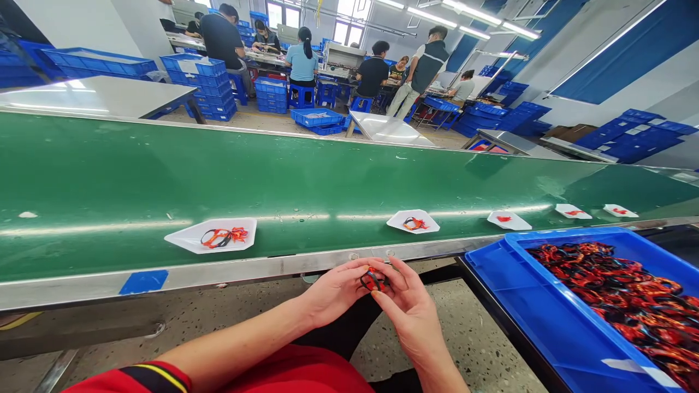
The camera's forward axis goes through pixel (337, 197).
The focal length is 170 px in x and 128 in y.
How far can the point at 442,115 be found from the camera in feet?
12.263

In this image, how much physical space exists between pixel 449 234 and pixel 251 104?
11.066 feet

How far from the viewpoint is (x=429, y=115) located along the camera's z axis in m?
3.694

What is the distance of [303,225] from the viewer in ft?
1.218

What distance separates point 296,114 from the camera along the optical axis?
2.192 m

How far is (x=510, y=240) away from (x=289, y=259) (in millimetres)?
408

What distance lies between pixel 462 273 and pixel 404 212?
230 millimetres

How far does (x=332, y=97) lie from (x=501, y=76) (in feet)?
15.804

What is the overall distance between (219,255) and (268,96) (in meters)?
2.902

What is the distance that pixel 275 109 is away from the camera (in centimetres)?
242.0

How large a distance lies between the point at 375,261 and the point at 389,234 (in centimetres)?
16.6

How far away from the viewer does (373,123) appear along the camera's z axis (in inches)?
123.85

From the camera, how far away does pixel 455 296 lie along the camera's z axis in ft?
3.333

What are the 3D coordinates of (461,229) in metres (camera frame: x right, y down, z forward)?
(0.331, 0.112, 0.457)

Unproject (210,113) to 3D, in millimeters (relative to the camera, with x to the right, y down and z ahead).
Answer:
(-1486, -1305, 1982)

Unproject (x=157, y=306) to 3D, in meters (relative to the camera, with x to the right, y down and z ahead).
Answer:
(-0.874, 0.692, 0.821)

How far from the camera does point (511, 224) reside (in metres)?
0.502

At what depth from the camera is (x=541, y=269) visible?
0.272 meters
